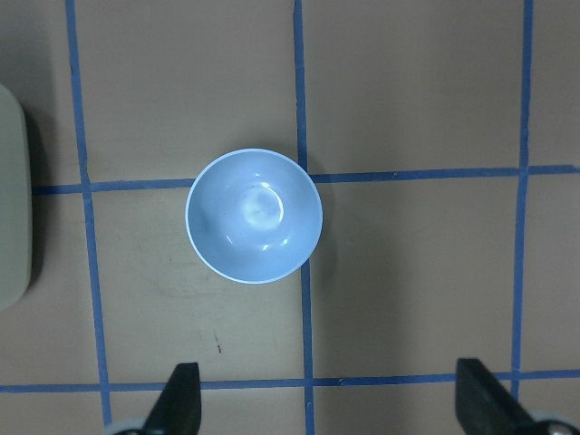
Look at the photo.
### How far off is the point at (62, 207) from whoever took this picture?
around 46.7 cm

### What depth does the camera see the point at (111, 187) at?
around 46.4 cm

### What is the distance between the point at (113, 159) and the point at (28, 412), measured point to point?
around 32.5 cm

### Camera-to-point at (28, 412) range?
around 50.2 cm

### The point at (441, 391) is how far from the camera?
around 49.3 cm

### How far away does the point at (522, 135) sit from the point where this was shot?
around 45.1 cm

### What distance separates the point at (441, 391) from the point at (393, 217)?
around 21.5 cm

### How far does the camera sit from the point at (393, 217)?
around 46.6 cm

